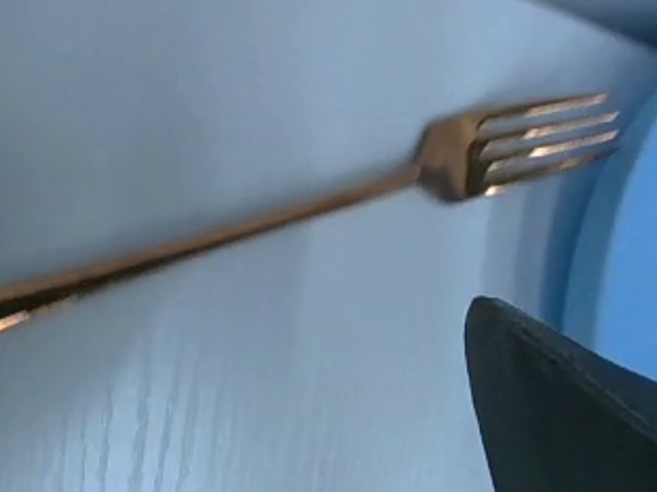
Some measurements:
What distance is pixel <246, 309> from the camera at, in cm? Tell me briefly.
About 19.4 centimetres from the camera.
What distance is pixel <569, 43> from the camera at, in cm? Tell me briefly.
About 25.6 centimetres from the camera.
What distance is pixel <455, 410> from the camera at, in cm? Tell me briefly.
About 23.6 centimetres from the camera.
What distance is pixel <233, 36> from the camera at, in cm? Tell me briefly.
About 18.8 centimetres from the camera.
